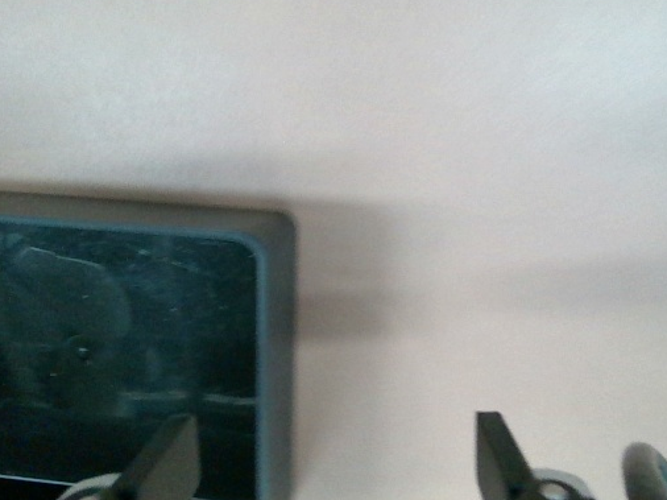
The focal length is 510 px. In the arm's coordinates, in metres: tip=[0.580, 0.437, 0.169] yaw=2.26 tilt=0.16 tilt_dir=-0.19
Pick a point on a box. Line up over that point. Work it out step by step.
Box: pixel (100, 318)
Going straight down, the gripper lands at: (382, 273)
Offset right in the picture ≈ -0.189 m
Offset up in the picture ≈ -0.031 m
Picture right, in the arm's axes = (cos(yaw), sin(yaw)) = (cos(2.26), sin(2.26)) = (-0.636, 0.772)
Picture up, in the arm's axes = (-sin(yaw), cos(yaw)) = (-0.772, -0.636)
Move = offset right × picture right + offset up × picture up = -0.189 × (-0.636, 0.772) + (-0.031) × (-0.772, -0.636) = (0.144, -0.126) m
Target = tip + move = (0.580, 0.437) + (0.144, -0.126) = (0.724, 0.311) m
Distance to move = √(0.144² + (-0.126)²) = 0.191 m
Already lined up (within 0.02 m)? 0.191 ≥ 0.02, so no
